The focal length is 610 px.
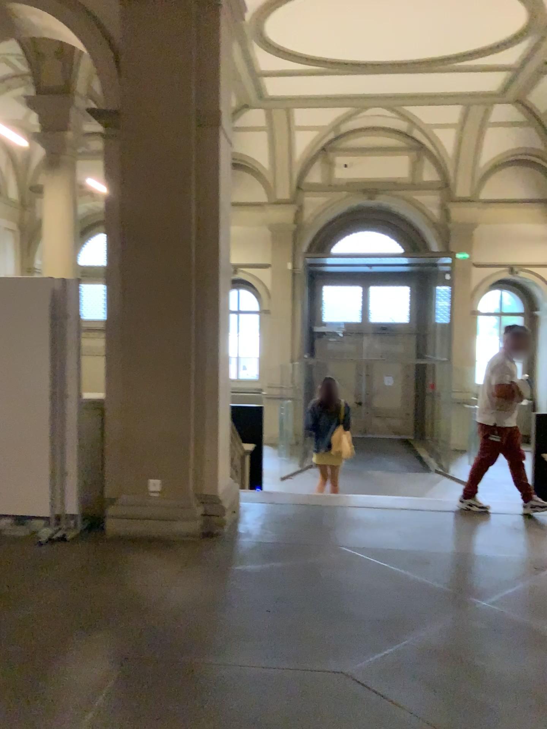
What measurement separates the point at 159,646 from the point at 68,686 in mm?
471

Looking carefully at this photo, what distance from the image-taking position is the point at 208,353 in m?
4.68

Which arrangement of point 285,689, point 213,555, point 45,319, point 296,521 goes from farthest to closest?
point 296,521, point 45,319, point 213,555, point 285,689

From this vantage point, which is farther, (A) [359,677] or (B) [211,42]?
(B) [211,42]

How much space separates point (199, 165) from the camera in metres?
4.57

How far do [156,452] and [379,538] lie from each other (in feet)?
5.84

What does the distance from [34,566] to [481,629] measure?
108 inches

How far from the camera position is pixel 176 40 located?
4.51 m

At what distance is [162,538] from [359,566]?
1.46m

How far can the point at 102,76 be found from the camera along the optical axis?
4.56 m

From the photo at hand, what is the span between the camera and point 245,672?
9.06 ft

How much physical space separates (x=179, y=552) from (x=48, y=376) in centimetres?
164

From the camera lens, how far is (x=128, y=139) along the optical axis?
452cm

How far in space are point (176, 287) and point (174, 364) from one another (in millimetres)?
577

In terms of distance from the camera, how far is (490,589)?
3633mm

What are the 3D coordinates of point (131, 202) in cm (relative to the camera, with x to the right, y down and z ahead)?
(-107, -120, 453)

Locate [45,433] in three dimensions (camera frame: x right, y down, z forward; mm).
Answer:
(-1729, 532, 4590)

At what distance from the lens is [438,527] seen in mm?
4762

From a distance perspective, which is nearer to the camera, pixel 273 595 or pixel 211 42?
pixel 273 595

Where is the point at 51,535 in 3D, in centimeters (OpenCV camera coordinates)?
(-163, 126, 443)

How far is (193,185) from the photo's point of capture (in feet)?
14.9

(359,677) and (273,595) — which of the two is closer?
(359,677)

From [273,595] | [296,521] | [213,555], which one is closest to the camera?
[273,595]
